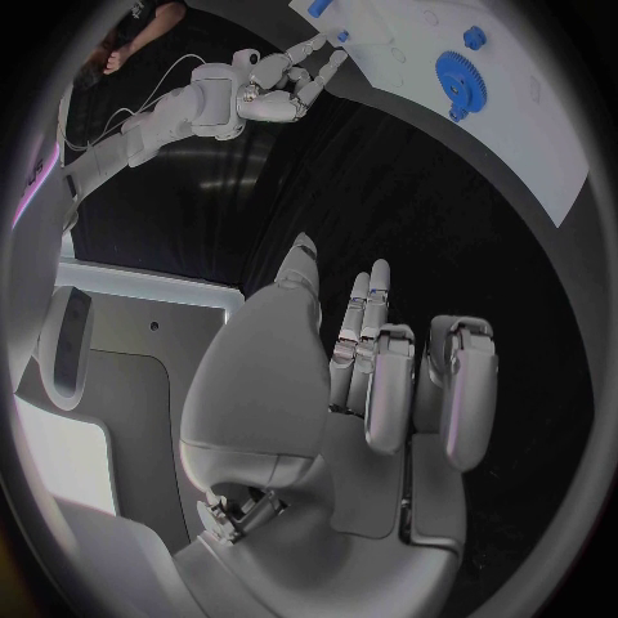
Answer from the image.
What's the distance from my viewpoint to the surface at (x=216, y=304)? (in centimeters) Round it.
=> The camera is 155 centimeters from the surface at (x=216, y=304).
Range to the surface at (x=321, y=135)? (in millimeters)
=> About 947 millimeters from the camera.
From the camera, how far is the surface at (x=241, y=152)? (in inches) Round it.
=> Estimated at 38 inches.
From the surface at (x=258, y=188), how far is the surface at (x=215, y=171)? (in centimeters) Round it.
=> About 35 centimeters, straight-line.
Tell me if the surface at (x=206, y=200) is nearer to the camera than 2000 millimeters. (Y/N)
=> Y
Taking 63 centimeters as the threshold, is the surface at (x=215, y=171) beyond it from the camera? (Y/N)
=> Y
